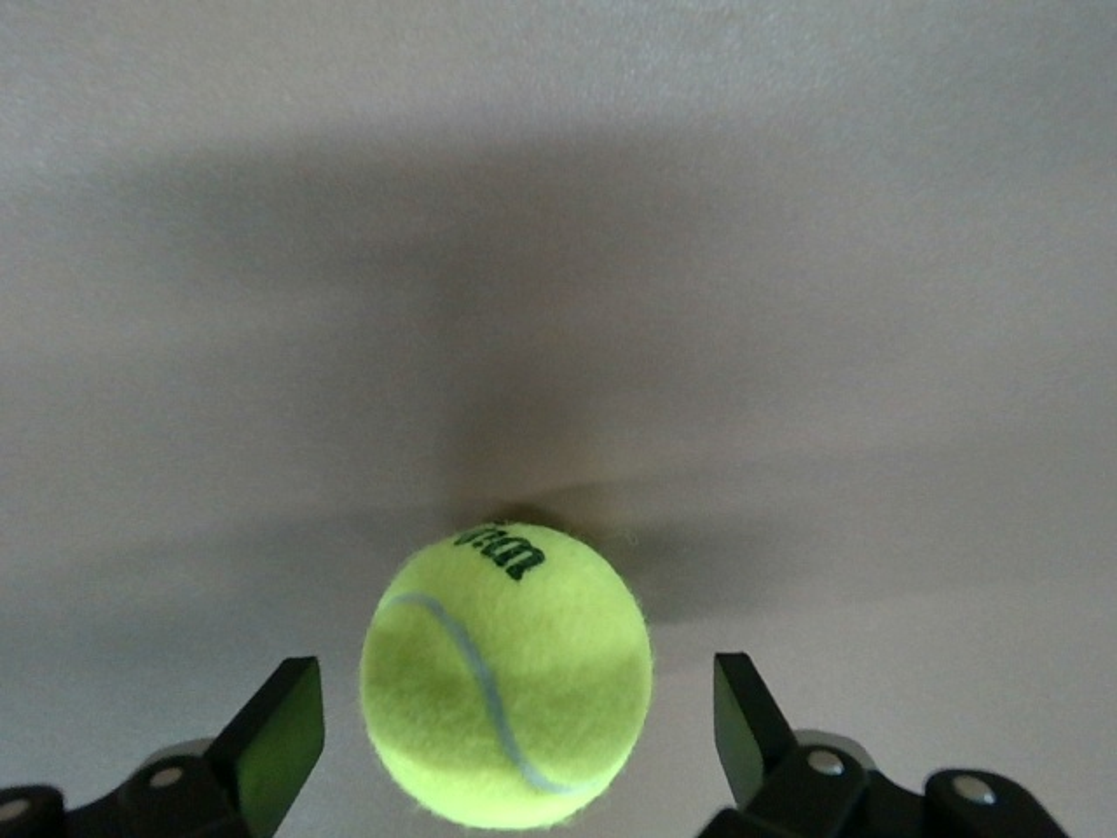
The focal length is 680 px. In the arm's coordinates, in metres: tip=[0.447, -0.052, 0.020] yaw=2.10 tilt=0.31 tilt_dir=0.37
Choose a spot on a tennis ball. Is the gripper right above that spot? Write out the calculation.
Tennis ball: at (507, 662)
Where the gripper would land: (518, 667)
Gap right in the picture: about 0.001 m
Gap up in the picture: about 0.030 m
Picture right, in the arm's axes = (cos(yaw), sin(yaw)) = (cos(2.10), sin(2.10)) = (-0.505, 0.863)
Picture up, in the arm's axes = (-sin(yaw), cos(yaw)) = (-0.863, -0.505)
Move = gap right * picture right + gap up * picture up = 0.001 * (-0.505, 0.863) + 0.030 * (-0.863, -0.505) = (-0.026, -0.014) m
Target = tip + move = (0.447, -0.052) + (-0.026, -0.014) = (0.421, -0.066) m
Length of the move = sqrt((-0.026)^2 + (-0.014)^2) = 0.030 m
Lined up (within 0.02 m)? 0.030 >= 0.02, so no
